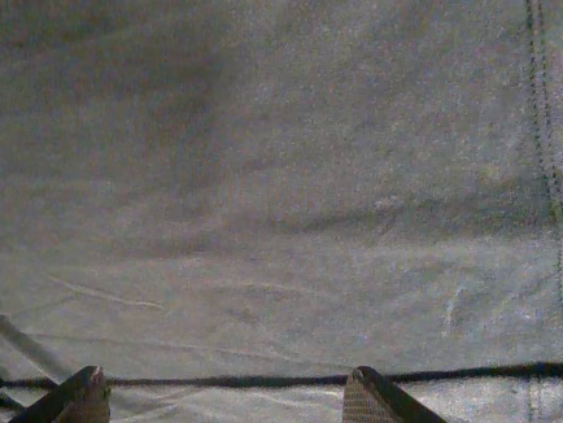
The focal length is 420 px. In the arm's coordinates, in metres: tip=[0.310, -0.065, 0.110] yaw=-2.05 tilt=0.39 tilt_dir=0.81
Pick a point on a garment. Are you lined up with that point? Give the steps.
Garment: pixel (179, 190)
Spot straight below the gripper: (320, 232)
Error right in the picture ≈ -0.074 m
Error up in the picture ≈ 0.014 m
Picture right, in the arm's axes = (cos(yaw), sin(yaw)) = (cos(-2.05), sin(-2.05)) = (-0.461, -0.887)
Picture up, in the arm's axes = (-sin(yaw), cos(yaw)) = (0.887, -0.461)
Move = error right · picture right + error up · picture up = -0.074 · (-0.461, -0.887) + 0.014 · (0.887, -0.461) = (0.047, 0.059) m
Goal = tip + move = (0.310, -0.065) + (0.047, 0.059) = (0.357, -0.006) m
Length of the move = √(0.047² + 0.059²) = 0.075 m
Lined up (within 0.02 m)? 0.075 ≥ 0.02, so no
